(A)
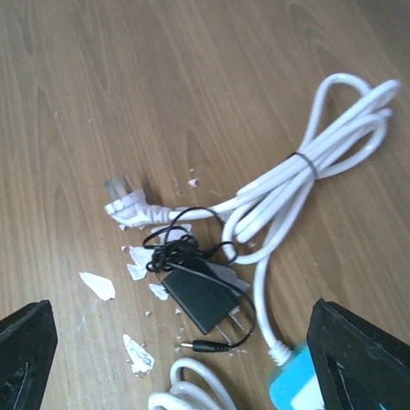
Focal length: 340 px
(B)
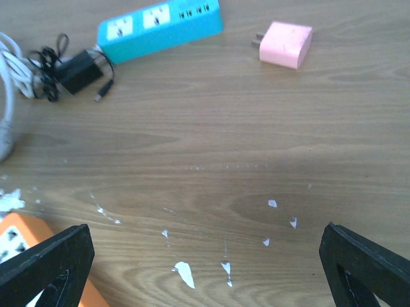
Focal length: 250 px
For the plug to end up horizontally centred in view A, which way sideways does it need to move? Right
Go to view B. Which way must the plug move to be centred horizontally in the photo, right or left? Left
